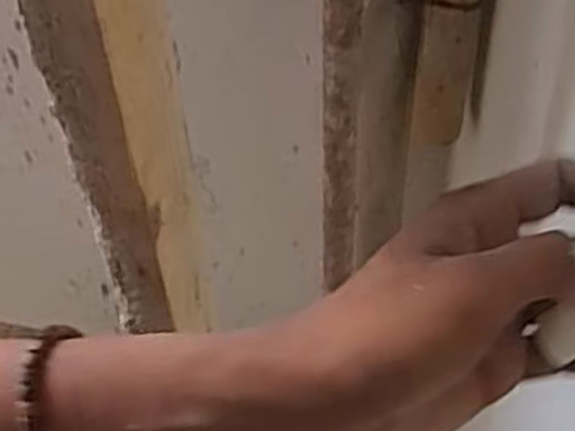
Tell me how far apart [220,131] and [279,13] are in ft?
0.536

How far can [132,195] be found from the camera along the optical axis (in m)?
0.374

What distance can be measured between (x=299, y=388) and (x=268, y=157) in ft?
2.299

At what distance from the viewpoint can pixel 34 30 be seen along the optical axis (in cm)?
32.3

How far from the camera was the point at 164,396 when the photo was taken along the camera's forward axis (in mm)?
290

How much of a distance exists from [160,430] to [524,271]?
0.412 feet

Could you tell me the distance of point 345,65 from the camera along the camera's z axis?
61.0 centimetres

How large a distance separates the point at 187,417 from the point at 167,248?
131mm

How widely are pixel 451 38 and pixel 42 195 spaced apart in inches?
18.54

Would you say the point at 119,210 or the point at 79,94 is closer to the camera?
the point at 79,94

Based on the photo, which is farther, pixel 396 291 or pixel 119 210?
pixel 119 210

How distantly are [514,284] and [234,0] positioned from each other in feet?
1.981

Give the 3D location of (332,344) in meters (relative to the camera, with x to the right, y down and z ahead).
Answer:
(0.014, 0.039, 0.274)

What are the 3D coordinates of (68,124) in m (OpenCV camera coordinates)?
(-0.082, -0.034, 0.357)

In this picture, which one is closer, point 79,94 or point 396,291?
point 396,291

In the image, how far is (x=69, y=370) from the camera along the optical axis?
0.300 meters

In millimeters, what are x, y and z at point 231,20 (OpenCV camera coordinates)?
(-48, -174, 842)

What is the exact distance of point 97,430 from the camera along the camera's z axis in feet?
0.965

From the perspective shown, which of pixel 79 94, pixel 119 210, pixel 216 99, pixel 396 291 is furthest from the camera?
pixel 216 99

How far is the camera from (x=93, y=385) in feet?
0.975

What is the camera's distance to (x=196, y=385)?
28.6 centimetres

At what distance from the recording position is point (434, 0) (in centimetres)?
72.2

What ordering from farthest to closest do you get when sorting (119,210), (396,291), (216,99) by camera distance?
1. (216,99)
2. (119,210)
3. (396,291)
